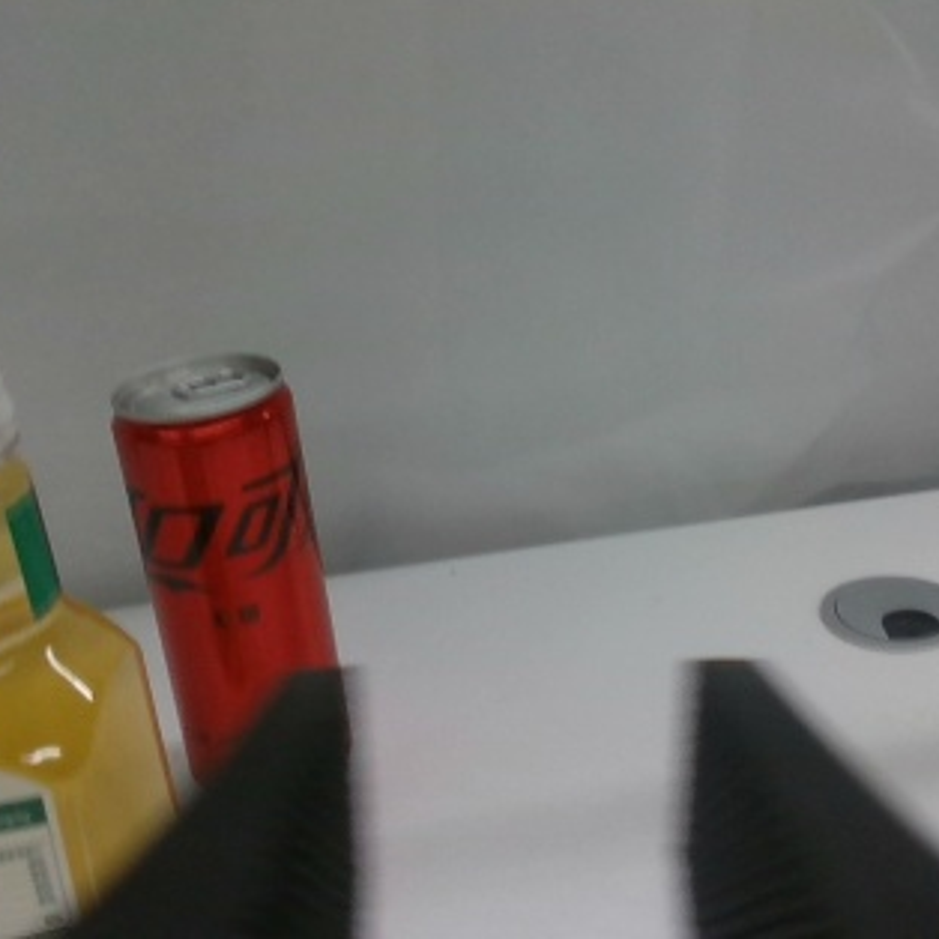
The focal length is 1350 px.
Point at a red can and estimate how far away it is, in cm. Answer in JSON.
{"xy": [204, 411], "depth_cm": 41.1}
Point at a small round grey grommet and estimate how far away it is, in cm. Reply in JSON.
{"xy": [883, 611], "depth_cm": 53.9}
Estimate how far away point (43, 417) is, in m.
0.600
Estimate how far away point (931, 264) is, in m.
0.651
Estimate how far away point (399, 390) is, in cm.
62.0
